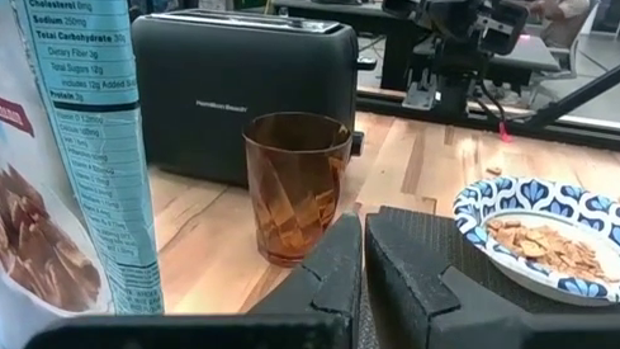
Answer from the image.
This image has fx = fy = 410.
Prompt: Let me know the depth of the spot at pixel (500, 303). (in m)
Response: 0.061 m.

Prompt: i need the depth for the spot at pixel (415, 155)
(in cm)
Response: 58.0 cm.

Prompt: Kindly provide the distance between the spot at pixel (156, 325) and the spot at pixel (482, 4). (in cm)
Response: 55.3 cm.

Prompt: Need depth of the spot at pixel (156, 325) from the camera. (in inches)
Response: 1.4 in.

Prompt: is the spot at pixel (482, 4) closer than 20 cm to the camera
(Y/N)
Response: N.

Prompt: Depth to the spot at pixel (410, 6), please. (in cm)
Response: 54.5 cm.

